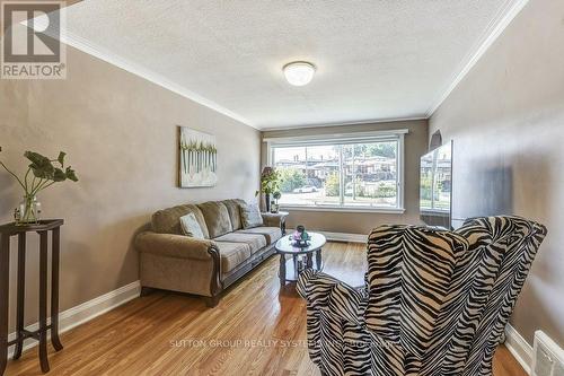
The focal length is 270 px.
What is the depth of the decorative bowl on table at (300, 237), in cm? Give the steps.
Opposite edges: (300, 224), (300, 248)
Real span ~ 27.3 cm
Span in the image = 248 - 224 = 24 px
Distance from the camera = focal length * real span / span in the image = 270 * 27.3 / 24 = 307.1 cm
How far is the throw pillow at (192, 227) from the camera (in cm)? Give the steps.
Opposite edges: (190, 212), (201, 239)
Real span ~ 31.9 cm
Span in the image = sqrt((201 - 190)**2 + (239 - 212)**2) = 29 px
Distance from the camera = focal length * real span / span in the image = 270 * 31.9 / 29 = 297.0 cm
